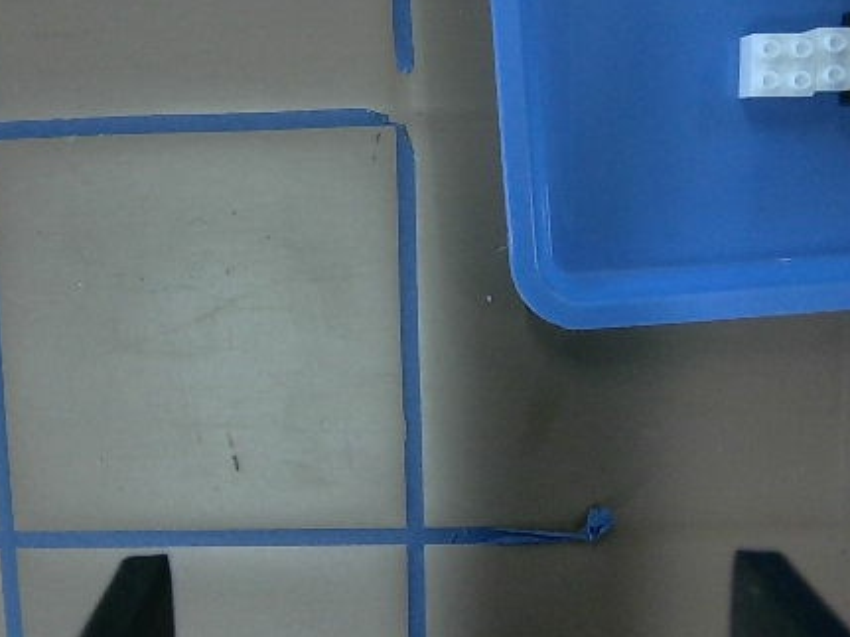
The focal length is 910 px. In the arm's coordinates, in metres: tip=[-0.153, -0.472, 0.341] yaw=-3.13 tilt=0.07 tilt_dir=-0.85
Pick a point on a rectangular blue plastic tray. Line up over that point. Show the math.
Rectangular blue plastic tray: pixel (639, 212)
Where the gripper would land: (440, 297)
Offset right in the image ≈ 0.109 m
Offset up in the image ≈ 0.046 m
Image right, in the arm's axes = (cos(yaw), sin(yaw)) = (cos(-3.13), sin(-3.13)) = (-1.000, -0.012)
Image up, in the arm's axes = (-sin(yaw), cos(yaw)) = (0.012, -1.000)
Move = offset right × image right + offset up × image up = 0.109 × (-1.000, -0.012) + 0.046 × (0.012, -1.000) = (-0.108, -0.047) m
Goal = tip + move = (-0.153, -0.472) + (-0.108, -0.047) = (-0.261, -0.519) m
Length of the move = √((-0.108)² + (-0.047)²) = 0.118 m
Lined up to begin with (within 0.02 m)? 0.118 ≥ 0.02, so no
